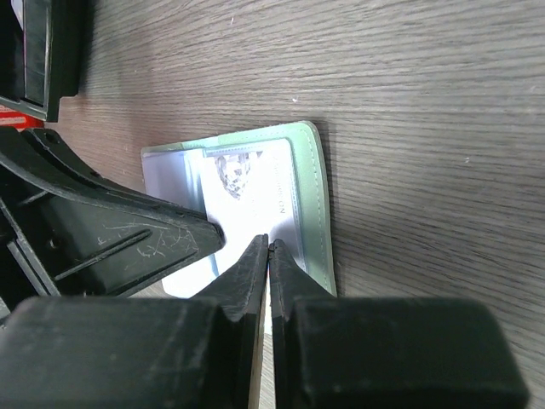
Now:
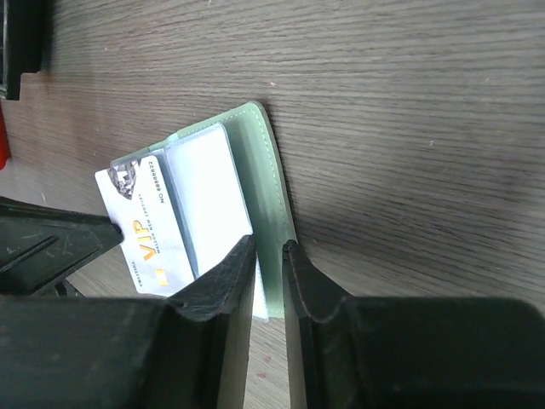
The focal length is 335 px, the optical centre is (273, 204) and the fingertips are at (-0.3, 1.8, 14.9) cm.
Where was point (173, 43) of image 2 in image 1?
[197, 62]
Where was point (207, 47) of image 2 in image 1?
[229, 65]
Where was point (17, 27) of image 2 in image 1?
[58, 54]
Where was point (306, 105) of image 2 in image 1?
[330, 121]
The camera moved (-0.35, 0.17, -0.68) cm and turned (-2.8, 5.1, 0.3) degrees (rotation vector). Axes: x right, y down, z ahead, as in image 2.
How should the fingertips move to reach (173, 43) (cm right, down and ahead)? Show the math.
Match in image 1: (197, 62)
Lens distortion: small
Corrected for the turn = (197, 62) rotated by (2.8, -5.1, -0.3) degrees = (162, 39)
Disparity in x = 162 - 173 = -11 px
Pixels from centre = 162 - 273 = -111 px
Depth = (focal length * move right - pixels from centre * move ahead) / disparity = (335 * (-0.35) - (-111) * (-0.68)) / (-11) = (-117.25 - 75.48) / (-11) = -192.73 / (-11) = 17.5 cm
Right of the camera = (x - centre x) * depth / focal length = (173 - 273) * 17.5 / 335 = -5.2 cm
Down from the camera = (y - centre y) * depth / focal length = (43 - 204) * 17.5 / 335 = -8.4 cm
From the fingertips = (right, down, depth) - fingertips = (-5.2, -8.4, 17.5) - (-0.3, 1.8, 14.9) = (-4.9, -10.2, 2.6) cm
Between the fingers? no
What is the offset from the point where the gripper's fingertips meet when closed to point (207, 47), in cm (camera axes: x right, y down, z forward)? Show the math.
Match in image 1: (229, 65)
Lens distortion: small
Corrected for the turn = (229, 65) rotated by (2.8, -5.1, -0.3) degrees = (196, 43)
Disparity in x = 196 - 207 = -11 px
Pixels from centre = 196 - 273 = -77 px
Depth = (focal length * move right - pixels from centre * move ahead) / disparity = (335 * (-0.35) - (-77) * (-0.68)) / (-11) = (-117.25 - 52.36) / (-11) = -169.61 / (-11) = 15.4 cm
Right of the camera = (x - centre x) * depth / focal length = (207 - 273) * 15.4 / 335 = -3.0 cm
Down from the camera = (y - centre y) * depth / focal length = (47 - 204) * 15.4 / 335 = -7.2 cm
From the fingertips = (right, down, depth) - fingertips = (-3.0, -7.2, 15.4) - (-0.3, 1.8, 14.9) = (-2.7, -9.0, 0.5) cm
Between the fingers? no
